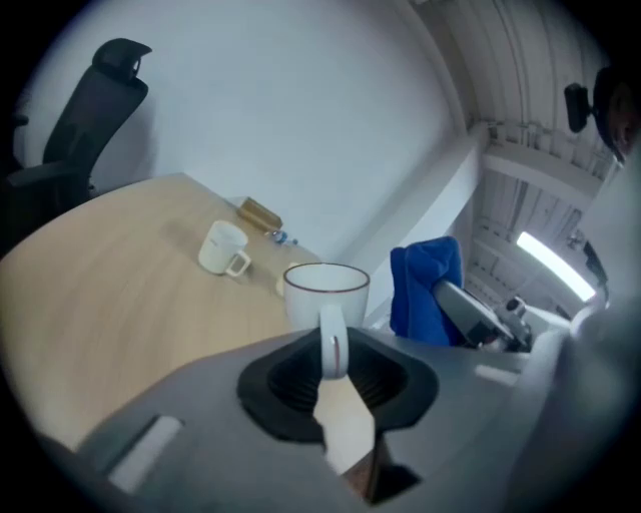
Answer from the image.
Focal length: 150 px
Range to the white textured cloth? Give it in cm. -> I can't find the white textured cloth in this picture.
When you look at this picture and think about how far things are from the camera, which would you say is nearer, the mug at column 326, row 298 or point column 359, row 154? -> the mug at column 326, row 298
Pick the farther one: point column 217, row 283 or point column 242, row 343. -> point column 217, row 283
